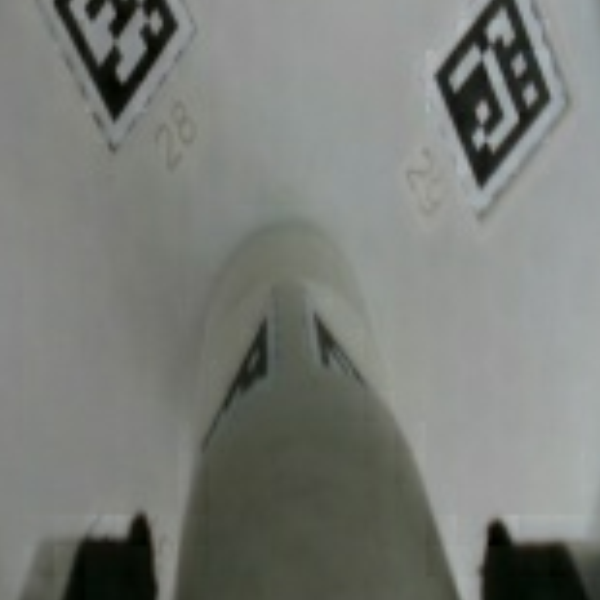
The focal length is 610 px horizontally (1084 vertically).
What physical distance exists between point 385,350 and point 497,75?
0.047 metres

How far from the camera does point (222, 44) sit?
0.469ft

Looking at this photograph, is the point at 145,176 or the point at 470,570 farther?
the point at 470,570

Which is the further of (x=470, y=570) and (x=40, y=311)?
(x=470, y=570)

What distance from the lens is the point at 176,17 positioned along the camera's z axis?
0.463ft

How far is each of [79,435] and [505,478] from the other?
112 millimetres

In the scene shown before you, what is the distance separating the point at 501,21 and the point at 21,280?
0.122 m

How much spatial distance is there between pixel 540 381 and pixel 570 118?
3.9cm

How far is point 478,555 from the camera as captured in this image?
0.170 metres

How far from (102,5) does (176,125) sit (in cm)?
2.3

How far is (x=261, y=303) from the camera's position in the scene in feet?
0.353

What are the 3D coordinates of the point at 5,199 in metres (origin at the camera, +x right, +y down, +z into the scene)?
(-0.071, -0.014, 0.146)

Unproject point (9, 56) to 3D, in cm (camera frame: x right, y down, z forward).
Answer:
(-6.8, -3.2, 14.0)

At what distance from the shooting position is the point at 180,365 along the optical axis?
6.13 inches

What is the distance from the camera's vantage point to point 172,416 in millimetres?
158

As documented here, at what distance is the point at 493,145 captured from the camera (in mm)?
151

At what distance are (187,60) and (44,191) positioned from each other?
0.039 m

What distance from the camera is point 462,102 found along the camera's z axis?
149 mm

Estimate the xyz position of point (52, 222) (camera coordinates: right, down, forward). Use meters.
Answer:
(-0.061, -0.011, 0.147)

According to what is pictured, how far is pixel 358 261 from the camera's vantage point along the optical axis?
0.154m
